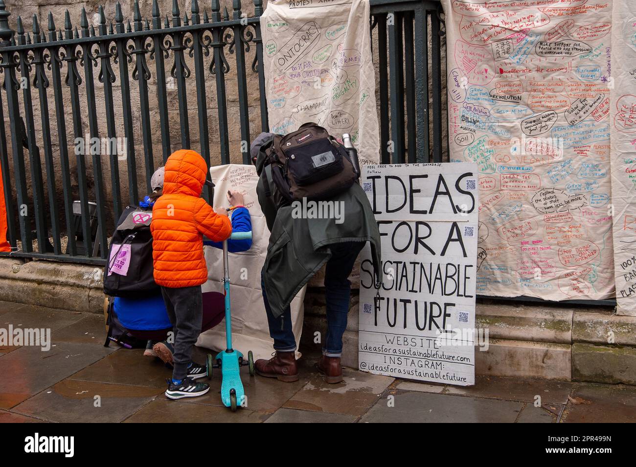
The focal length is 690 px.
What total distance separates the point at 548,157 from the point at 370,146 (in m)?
1.22

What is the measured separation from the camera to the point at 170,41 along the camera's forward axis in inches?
230

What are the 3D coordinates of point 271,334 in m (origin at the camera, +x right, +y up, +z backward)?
(-0.32, -0.71, -4.81)

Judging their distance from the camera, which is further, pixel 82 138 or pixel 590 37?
pixel 82 138

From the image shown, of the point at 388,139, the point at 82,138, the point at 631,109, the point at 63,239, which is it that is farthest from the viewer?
the point at 63,239

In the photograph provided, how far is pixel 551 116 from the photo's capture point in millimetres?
4543

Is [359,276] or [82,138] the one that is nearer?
[359,276]

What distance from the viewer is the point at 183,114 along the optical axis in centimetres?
574

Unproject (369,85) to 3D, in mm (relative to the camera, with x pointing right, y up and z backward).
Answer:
(367, 1051, -4871)

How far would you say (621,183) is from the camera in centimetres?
440

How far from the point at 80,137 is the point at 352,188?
124 inches

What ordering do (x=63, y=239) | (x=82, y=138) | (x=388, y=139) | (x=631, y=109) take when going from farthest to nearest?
1. (x=63, y=239)
2. (x=82, y=138)
3. (x=388, y=139)
4. (x=631, y=109)

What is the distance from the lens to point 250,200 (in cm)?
530

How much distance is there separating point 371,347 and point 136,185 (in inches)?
104

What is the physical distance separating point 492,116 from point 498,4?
2.40ft

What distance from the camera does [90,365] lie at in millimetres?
5230

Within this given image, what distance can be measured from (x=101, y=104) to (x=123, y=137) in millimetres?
490

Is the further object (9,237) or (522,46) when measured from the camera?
(9,237)

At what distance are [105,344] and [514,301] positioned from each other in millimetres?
2967

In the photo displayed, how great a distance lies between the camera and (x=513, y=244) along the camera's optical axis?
4773 millimetres

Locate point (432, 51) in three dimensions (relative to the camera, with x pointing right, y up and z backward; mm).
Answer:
(830, 1325, -4984)

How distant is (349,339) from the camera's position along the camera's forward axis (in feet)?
16.5

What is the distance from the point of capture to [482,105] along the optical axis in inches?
185
